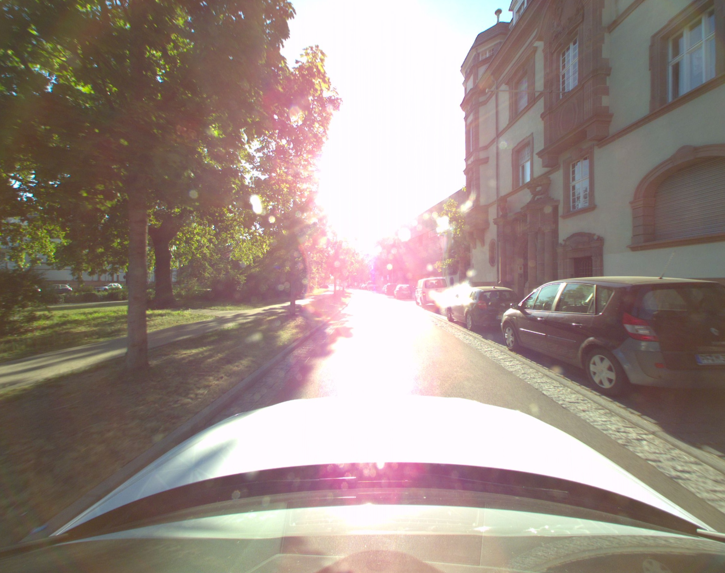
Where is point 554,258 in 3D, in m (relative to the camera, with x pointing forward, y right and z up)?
(14.00, 9.33, 1.35)

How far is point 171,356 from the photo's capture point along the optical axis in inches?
224

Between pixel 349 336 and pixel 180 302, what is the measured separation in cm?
1195

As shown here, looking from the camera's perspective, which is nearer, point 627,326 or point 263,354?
point 627,326

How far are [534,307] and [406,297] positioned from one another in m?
26.9

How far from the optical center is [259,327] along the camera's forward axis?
9436 mm

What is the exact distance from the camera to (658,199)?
30.8 ft

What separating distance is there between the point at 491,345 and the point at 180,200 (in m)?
7.04

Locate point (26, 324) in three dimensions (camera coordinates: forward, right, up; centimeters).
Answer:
(784, -854, -95)

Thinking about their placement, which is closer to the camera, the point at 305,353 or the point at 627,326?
the point at 627,326

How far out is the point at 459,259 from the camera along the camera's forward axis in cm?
2964

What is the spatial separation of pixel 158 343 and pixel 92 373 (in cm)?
233

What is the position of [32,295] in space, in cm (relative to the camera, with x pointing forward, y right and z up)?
(723, -776, -21)

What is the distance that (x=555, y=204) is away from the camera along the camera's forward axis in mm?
13596

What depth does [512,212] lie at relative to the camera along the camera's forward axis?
17.2m

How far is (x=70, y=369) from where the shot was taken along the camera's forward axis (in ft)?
16.1

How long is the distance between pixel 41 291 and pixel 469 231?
2189 centimetres

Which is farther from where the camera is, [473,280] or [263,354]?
[473,280]

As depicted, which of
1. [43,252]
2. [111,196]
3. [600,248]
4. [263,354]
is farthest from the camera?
[43,252]

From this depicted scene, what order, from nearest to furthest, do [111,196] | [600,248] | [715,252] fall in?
[111,196] → [715,252] → [600,248]

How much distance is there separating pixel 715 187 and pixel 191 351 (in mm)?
13941

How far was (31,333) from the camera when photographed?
751 cm

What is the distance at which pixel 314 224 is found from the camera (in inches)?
513
